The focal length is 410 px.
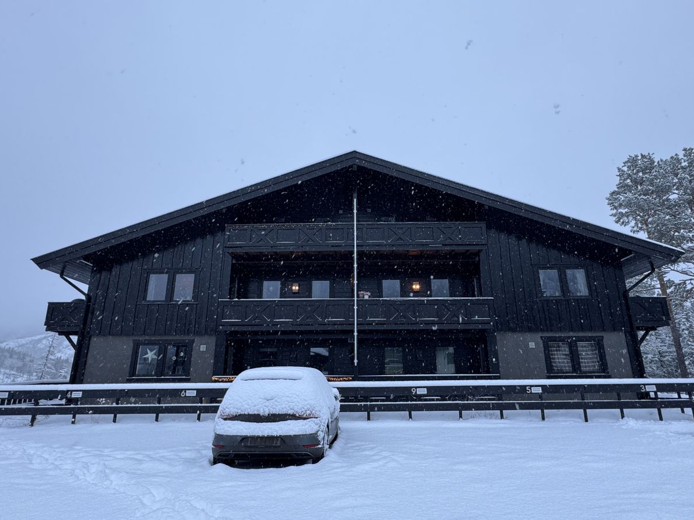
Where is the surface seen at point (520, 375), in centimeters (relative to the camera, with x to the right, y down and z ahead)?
(721, 482, 1692)

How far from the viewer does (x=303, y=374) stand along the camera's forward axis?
740 centimetres

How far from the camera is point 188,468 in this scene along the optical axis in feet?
20.8

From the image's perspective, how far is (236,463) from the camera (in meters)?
6.76

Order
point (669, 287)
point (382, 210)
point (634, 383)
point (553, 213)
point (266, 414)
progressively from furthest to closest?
point (669, 287), point (382, 210), point (553, 213), point (634, 383), point (266, 414)

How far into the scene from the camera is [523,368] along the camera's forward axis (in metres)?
17.0

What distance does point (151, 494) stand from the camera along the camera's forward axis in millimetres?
5093

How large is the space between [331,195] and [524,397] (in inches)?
508

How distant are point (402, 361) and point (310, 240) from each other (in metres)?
7.27

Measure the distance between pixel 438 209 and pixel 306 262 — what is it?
721 cm

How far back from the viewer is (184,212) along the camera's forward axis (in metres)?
18.7

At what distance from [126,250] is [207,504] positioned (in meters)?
17.1

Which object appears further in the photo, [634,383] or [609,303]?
[609,303]

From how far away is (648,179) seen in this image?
1189 inches

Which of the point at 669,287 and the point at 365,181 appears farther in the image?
the point at 669,287

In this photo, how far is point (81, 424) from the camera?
11860mm

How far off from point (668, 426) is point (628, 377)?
7.96 metres

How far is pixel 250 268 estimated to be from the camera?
67.3ft

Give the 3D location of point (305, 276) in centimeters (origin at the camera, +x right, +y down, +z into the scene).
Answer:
(-208, 82, 2059)

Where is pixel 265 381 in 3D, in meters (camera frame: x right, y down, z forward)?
(-1.39, 2.06, 7.02)

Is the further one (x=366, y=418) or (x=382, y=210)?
(x=382, y=210)

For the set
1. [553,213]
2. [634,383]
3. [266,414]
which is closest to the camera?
[266,414]

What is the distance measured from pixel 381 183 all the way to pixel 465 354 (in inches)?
370
